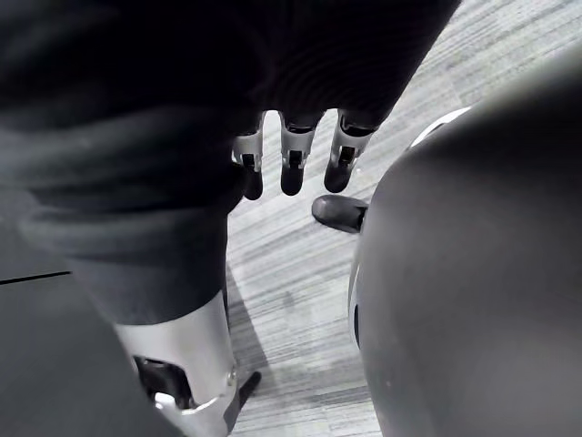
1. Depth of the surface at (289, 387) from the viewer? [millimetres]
Maybe 654 millimetres.
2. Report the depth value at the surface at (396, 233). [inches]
Maybe 4.6 inches.
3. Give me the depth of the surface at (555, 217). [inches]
Maybe 2.5 inches.
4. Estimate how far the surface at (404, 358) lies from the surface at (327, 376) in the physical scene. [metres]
Close to 0.596 metres.
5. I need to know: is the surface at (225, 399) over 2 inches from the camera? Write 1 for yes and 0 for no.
1
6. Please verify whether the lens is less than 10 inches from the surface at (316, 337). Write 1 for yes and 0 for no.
0
